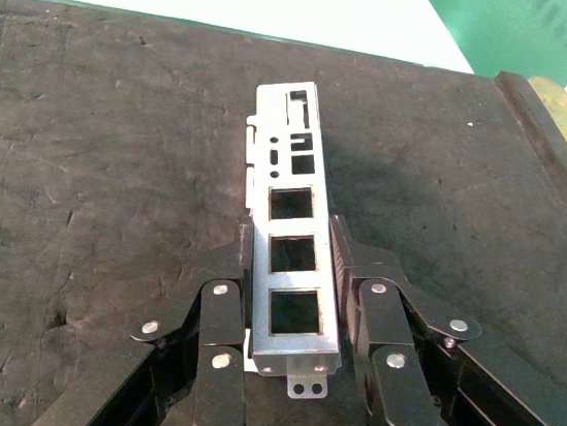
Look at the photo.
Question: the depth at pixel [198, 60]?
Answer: It's roughly 235 millimetres from the lens.

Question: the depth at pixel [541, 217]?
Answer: It's roughly 277 millimetres from the lens.

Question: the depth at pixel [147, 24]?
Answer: It's roughly 233 millimetres from the lens.

